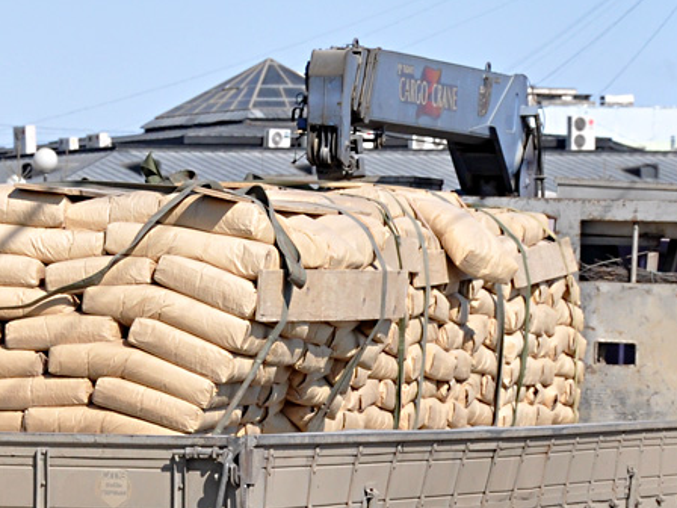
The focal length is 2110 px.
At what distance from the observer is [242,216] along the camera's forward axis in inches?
305

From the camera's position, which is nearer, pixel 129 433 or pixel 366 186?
pixel 129 433

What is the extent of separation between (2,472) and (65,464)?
9.0 inches

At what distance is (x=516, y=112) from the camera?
13348 millimetres

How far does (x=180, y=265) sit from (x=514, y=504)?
2.12 m

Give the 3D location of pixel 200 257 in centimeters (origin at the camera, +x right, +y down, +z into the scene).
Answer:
(-50, 1, 769)

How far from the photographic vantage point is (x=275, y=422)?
8178mm

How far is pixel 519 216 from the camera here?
10345mm

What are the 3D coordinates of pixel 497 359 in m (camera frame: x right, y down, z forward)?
(0.74, 0.49, 9.84)

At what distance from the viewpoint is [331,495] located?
734 cm

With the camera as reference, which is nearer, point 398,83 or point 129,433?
point 129,433

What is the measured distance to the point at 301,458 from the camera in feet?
23.3

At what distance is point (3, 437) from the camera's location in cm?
708

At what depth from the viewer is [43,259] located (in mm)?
7895

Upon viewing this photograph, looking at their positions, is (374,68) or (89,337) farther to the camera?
(374,68)

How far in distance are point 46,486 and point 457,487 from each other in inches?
79.8

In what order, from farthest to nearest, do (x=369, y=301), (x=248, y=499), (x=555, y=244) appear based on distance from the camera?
(x=555, y=244)
(x=369, y=301)
(x=248, y=499)

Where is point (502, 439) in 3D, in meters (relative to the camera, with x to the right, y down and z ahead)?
(0.67, 0.76, 8.66)

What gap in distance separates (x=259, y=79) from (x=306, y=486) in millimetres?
63918

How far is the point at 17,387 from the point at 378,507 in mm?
1413

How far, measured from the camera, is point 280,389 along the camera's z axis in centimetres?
806

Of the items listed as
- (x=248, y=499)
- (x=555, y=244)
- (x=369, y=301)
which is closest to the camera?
(x=248, y=499)

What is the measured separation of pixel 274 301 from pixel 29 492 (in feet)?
4.01
